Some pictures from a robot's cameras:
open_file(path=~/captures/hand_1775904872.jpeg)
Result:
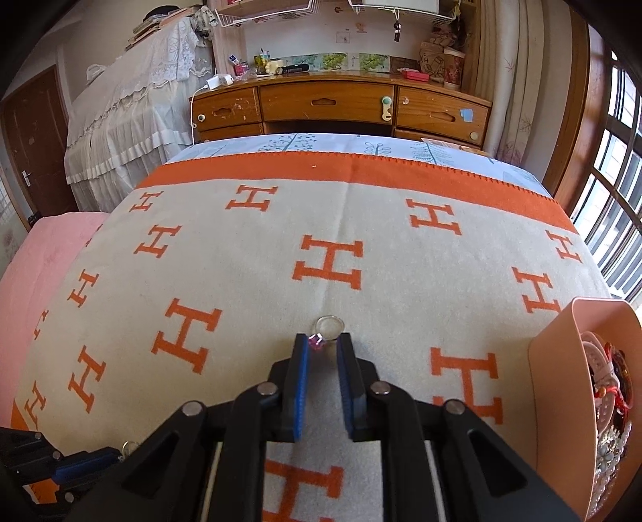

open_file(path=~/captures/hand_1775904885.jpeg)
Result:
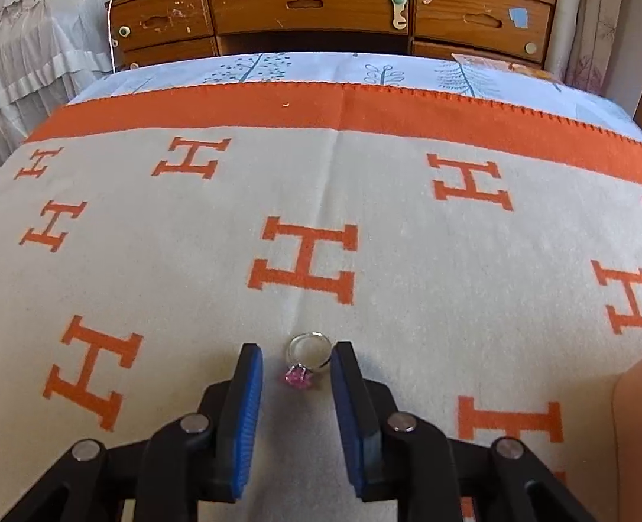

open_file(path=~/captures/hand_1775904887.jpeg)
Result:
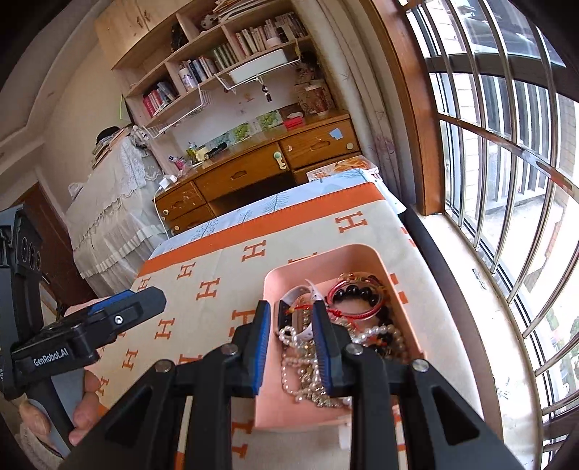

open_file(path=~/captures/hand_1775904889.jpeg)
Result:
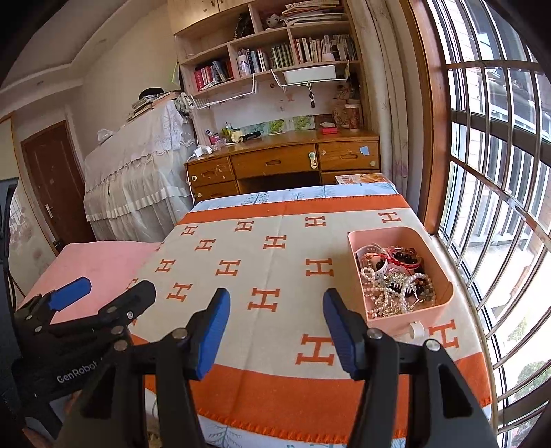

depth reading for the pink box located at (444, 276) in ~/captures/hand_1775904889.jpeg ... 215 mm
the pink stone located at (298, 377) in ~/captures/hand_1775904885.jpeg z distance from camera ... 124 mm
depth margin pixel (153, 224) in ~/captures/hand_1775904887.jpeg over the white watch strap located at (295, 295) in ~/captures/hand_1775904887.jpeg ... 970 mm
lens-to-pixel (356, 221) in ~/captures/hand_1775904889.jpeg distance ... 440 mm
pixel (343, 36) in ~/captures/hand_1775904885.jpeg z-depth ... 758 mm
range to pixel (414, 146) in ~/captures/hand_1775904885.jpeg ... 215 mm
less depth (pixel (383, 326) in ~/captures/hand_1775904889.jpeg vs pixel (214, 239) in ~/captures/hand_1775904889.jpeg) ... Pixel (383, 326) in ~/captures/hand_1775904889.jpeg
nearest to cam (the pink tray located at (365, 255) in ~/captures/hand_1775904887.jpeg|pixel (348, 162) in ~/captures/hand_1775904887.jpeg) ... The pink tray located at (365, 255) in ~/captures/hand_1775904887.jpeg
